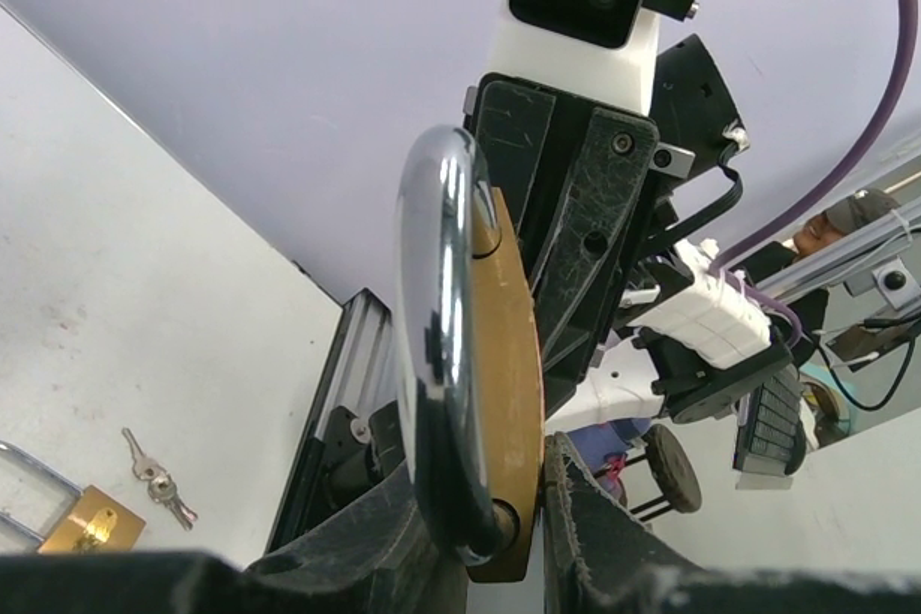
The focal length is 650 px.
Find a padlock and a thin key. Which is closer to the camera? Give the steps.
Padlock: at (99, 527), depth ≈ 42.0 cm
Thin key: at (149, 470), depth ≈ 48.1 cm
Comparison: 42.0 < 48.1
Closer: padlock
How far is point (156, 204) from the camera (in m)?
0.62
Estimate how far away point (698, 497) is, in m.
2.36
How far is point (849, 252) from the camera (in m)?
0.78
